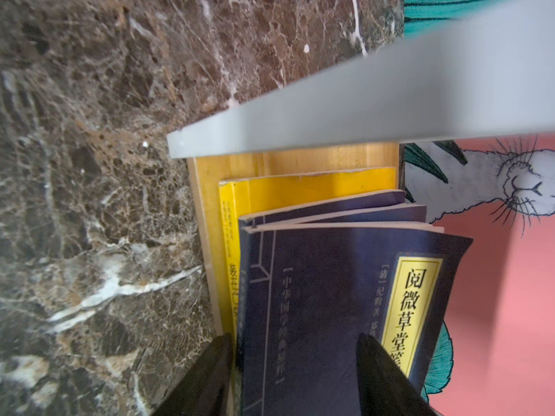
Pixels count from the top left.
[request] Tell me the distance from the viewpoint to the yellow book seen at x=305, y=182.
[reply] 0.131 meters
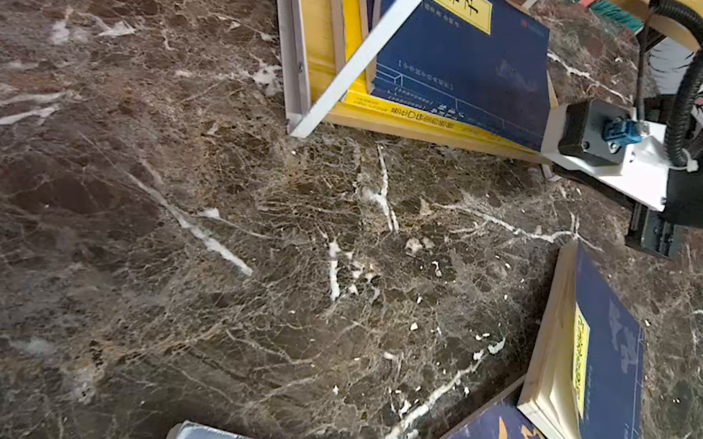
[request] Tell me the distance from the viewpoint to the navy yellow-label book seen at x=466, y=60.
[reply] 0.383 meters
